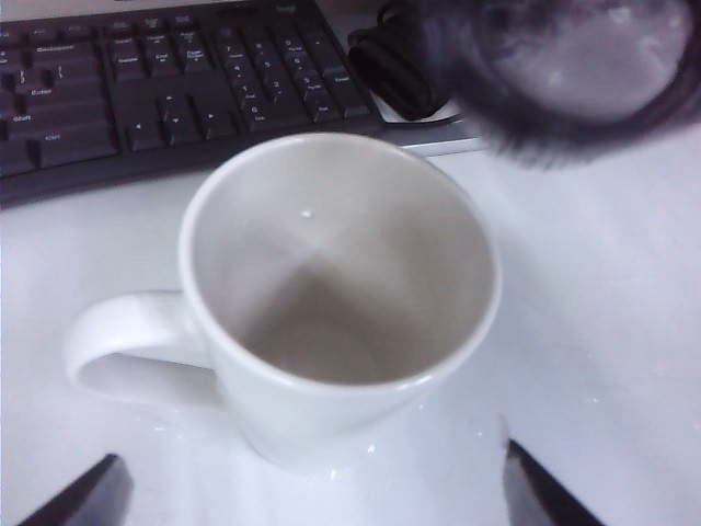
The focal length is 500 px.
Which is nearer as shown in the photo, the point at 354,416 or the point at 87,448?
the point at 354,416

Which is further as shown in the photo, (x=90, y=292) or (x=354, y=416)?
(x=90, y=292)

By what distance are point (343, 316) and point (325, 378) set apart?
3.2cm

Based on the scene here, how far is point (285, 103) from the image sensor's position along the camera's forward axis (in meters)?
0.295

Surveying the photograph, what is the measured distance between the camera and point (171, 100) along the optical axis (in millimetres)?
284

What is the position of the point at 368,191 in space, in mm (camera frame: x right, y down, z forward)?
(3, -24, 166)

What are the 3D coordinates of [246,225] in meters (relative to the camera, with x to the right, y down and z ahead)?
(-0.036, -0.012, 0.159)

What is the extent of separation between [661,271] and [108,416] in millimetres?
315

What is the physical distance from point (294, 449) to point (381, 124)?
20.6 centimetres

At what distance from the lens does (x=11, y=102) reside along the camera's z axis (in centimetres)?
26.6

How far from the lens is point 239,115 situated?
285mm

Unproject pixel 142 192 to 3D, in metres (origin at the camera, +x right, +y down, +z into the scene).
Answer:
(-0.121, -0.040, 0.280)

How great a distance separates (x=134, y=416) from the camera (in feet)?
0.707

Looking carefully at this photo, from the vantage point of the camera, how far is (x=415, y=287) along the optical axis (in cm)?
17.9

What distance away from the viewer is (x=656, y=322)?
0.945 feet

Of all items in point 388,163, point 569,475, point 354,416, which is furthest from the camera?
point 569,475

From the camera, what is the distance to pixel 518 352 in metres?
0.263

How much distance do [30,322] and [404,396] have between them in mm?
197

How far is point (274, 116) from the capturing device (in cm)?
28.8

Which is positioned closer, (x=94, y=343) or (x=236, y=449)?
(x=94, y=343)

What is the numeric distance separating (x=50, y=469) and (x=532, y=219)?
0.931ft

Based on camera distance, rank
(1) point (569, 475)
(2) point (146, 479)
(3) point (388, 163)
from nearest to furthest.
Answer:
(3) point (388, 163)
(2) point (146, 479)
(1) point (569, 475)
